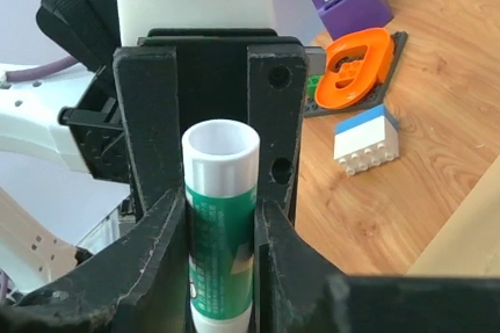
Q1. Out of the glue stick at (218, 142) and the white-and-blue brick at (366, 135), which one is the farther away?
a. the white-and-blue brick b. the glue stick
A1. a

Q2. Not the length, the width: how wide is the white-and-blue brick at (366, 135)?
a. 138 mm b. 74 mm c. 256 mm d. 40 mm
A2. b

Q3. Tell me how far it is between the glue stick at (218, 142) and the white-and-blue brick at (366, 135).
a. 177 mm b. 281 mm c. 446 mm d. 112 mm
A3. c

